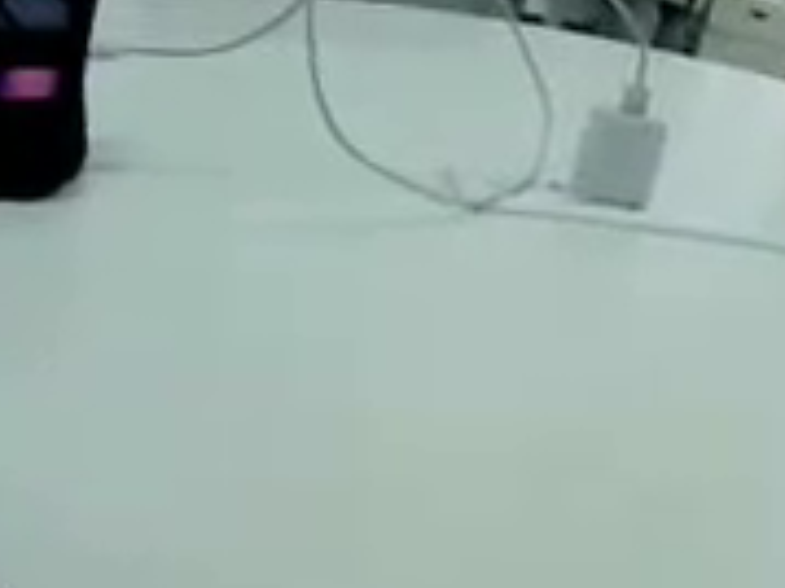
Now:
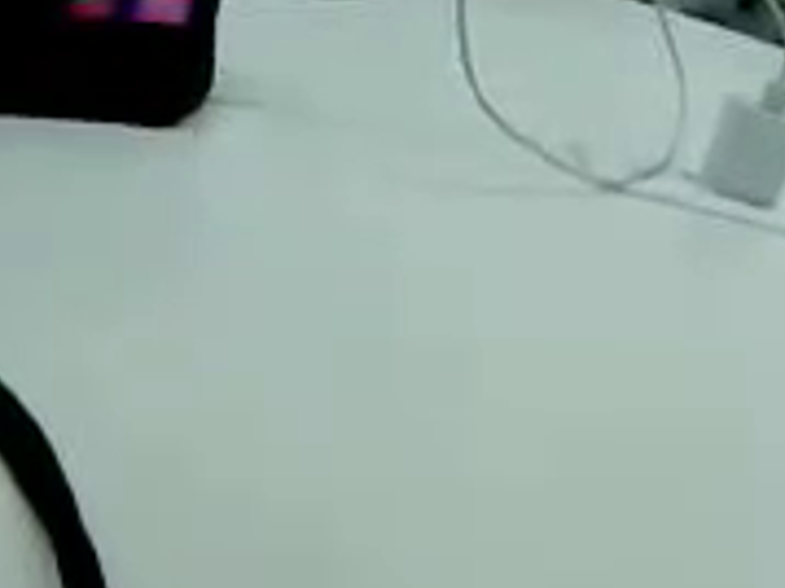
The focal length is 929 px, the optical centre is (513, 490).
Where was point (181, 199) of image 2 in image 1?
[61, 265]
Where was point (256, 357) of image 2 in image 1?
[138, 411]
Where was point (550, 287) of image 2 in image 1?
[421, 311]
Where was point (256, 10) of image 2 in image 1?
[121, 75]
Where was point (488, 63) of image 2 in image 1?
[346, 100]
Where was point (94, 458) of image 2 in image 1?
out of view
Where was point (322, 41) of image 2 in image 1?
[187, 97]
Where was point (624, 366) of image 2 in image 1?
[498, 379]
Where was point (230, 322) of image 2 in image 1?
[112, 381]
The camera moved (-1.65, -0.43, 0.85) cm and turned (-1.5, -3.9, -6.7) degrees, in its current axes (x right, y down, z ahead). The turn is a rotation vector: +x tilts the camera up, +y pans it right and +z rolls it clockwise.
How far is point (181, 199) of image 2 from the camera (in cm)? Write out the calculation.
Same point in image 1: (61, 265)
Lens distortion: too large to triangulate
Estimated depth ≈ 33.0 cm
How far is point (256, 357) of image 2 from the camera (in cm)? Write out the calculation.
Same point in image 1: (138, 411)
Lens distortion: too large to triangulate
Estimated depth ≈ 26.8 cm
